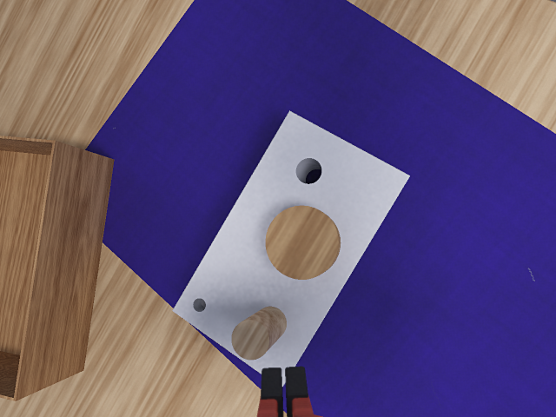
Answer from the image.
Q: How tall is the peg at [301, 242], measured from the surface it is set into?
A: 2 centimeters.
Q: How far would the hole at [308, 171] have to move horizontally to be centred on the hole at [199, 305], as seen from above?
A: 11 centimeters.
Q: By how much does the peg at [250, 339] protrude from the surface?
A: 5 centimeters.
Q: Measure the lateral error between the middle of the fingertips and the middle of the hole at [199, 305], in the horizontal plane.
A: 8 centimeters.
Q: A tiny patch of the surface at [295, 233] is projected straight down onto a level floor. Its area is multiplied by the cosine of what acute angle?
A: 0°.
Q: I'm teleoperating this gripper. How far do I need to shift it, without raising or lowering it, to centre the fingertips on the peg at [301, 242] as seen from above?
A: 5 centimeters.
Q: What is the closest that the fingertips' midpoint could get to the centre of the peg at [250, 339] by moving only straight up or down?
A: 3 centimeters.
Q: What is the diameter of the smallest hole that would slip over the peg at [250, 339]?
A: 2 centimeters.
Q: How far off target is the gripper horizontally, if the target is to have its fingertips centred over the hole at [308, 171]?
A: 9 centimeters.
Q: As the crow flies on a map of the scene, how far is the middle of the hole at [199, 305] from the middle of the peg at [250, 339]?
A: 5 centimeters.
